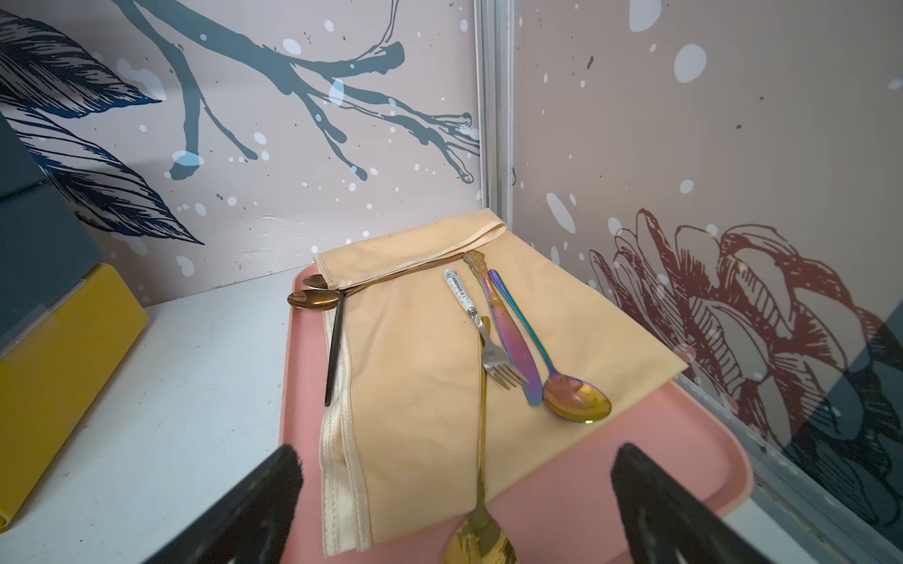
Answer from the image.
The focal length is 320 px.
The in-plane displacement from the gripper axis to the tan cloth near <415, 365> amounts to 3.3 centimeters to the left and 9.2 centimeters down.
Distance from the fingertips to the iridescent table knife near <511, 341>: 19.2 centimeters.
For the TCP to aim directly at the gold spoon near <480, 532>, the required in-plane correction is 1.4 centimeters to the right and 10.0 centimeters down.
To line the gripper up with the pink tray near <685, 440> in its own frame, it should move 14.7 centimeters to the right and 8.8 centimeters down.
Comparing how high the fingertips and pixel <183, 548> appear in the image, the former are higher.
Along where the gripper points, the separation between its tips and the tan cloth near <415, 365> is 14.6 centimeters.
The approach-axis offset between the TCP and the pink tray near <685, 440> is 7.6 centimeters.
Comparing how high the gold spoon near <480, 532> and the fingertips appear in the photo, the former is lower.
